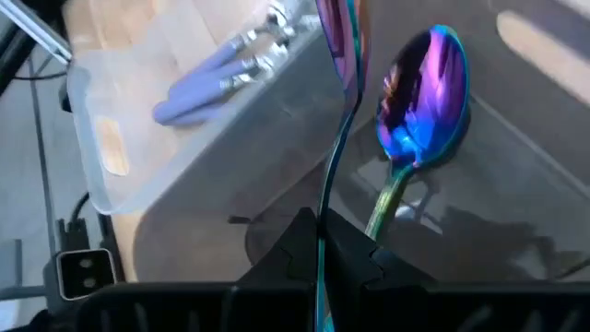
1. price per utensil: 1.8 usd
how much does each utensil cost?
each utensil costs 1.8 usd.
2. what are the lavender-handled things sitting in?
they're in a clear plastic bin.
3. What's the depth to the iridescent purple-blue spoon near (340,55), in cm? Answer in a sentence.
The distance from the camera to the iridescent purple-blue spoon near (340,55) is 11.9 cm.
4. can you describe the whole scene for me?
a black gripper is holding a shiny, multicoloured utensil over a grey surface, with a similar spoon lying nearby. to the left there's a see-through container with some purple-handled utensils in it. some cables and a small dark device are off at the left edge.
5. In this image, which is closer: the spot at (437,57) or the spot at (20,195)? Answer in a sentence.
Looking at the spot at (437,57) and the spot at (20,195), the camera sits closer to the spot at (437,57).
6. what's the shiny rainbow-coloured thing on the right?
a metal spoon
